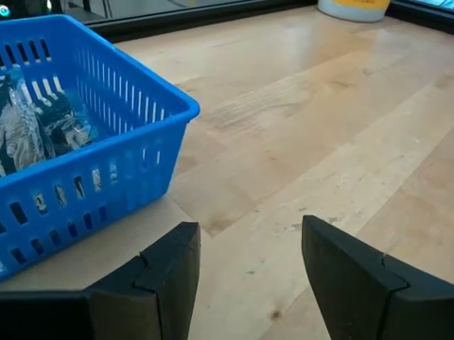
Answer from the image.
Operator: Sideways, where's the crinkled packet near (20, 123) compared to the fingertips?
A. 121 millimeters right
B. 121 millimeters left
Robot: B.
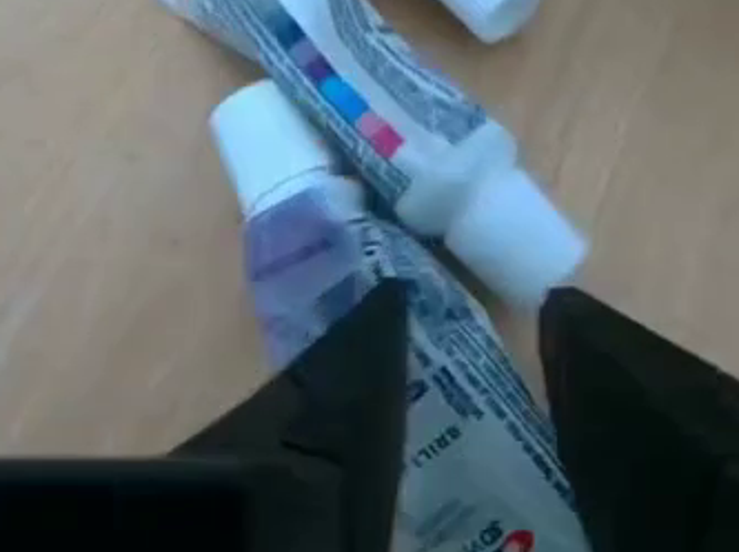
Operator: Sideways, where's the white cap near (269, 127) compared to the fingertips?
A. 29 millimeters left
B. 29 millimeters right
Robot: A.
